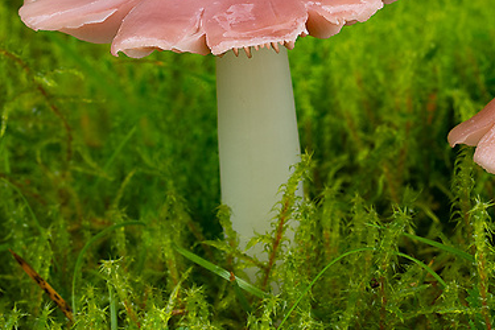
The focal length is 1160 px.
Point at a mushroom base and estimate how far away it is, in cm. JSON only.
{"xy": [254, 139], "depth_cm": 16.2}
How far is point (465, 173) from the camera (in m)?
0.159
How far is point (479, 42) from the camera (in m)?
0.206
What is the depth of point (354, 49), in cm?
20.6
